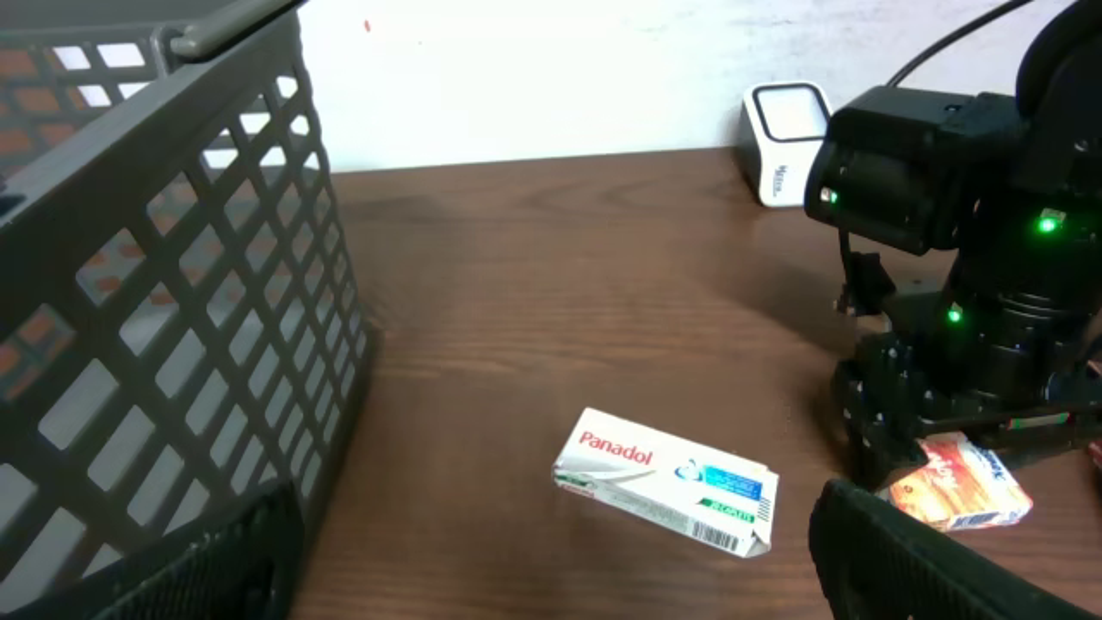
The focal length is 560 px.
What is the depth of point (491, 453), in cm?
38.3
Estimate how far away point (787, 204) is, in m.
0.56
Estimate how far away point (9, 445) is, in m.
0.14
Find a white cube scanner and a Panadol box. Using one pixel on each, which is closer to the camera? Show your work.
White cube scanner: at (786, 109), depth: about 56.1 cm
Panadol box: at (701, 491), depth: about 32.7 cm
Compare the depths: 32.7 < 56.1
Closer to the camera: Panadol box
